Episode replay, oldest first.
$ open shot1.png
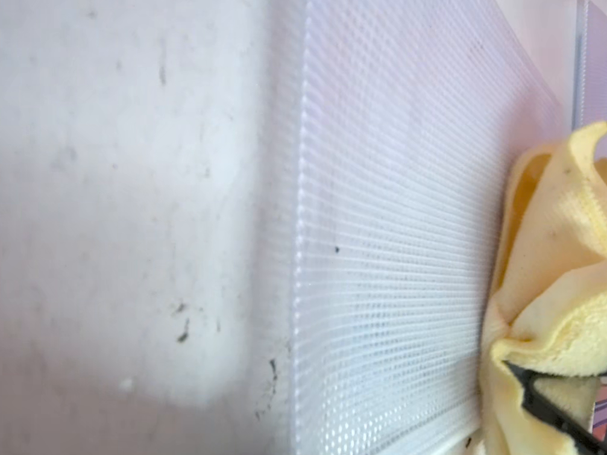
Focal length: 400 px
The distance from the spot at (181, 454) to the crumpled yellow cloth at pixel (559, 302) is 5.9 inches.
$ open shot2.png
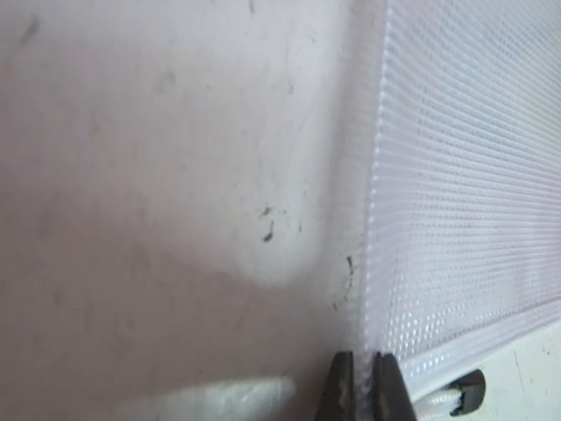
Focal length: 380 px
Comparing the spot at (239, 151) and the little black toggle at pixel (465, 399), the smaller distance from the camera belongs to the spot at (239, 151).
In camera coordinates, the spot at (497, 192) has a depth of 4.8 inches.
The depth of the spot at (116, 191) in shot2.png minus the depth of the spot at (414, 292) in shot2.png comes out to -1.6 inches.
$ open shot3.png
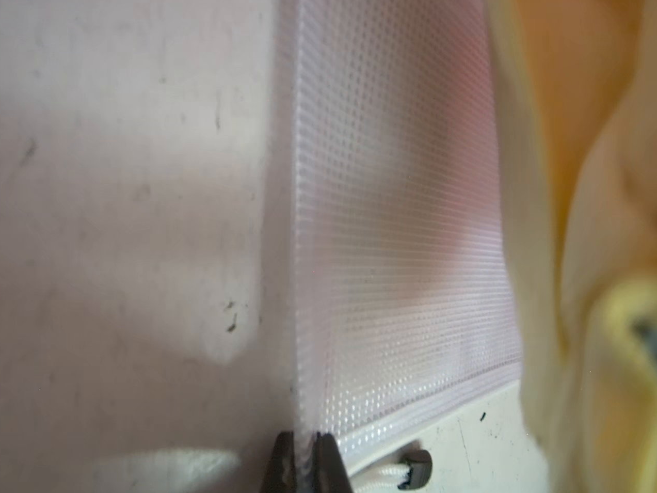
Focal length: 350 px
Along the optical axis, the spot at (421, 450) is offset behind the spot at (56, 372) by 3.7 inches.
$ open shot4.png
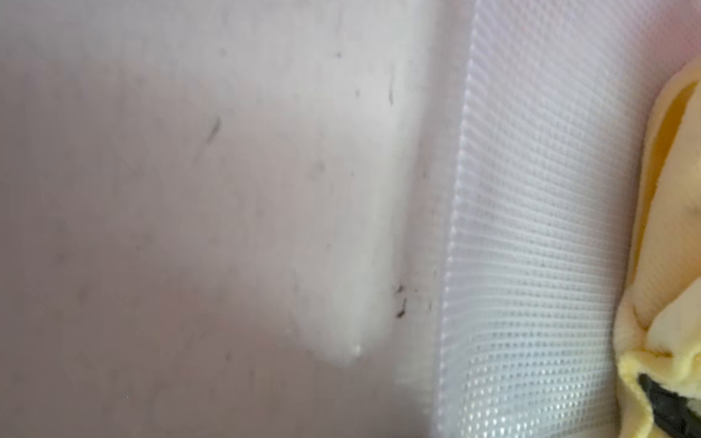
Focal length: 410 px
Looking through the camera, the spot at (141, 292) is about 2.7 inches away.
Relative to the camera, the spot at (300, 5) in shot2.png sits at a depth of 2.8 inches.
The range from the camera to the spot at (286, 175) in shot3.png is 3.3 inches.
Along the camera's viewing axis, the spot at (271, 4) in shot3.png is 2.9 inches out.
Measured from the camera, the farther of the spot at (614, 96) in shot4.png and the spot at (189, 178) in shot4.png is the spot at (614, 96) in shot4.png.
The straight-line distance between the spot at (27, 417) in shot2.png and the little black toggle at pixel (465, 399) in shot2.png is 5.0 inches.
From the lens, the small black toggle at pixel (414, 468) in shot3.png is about 5.4 inches away.
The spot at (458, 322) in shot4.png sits 3.7 inches from the camera.
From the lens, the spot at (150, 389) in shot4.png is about 2.7 inches away.
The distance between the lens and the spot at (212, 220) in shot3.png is 2.9 inches.
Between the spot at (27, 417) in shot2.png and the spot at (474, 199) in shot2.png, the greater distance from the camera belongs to the spot at (474, 199) in shot2.png.
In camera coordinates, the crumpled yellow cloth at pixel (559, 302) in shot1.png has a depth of 6.2 inches.
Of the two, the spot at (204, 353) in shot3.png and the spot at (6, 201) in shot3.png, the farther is the spot at (204, 353) in shot3.png.
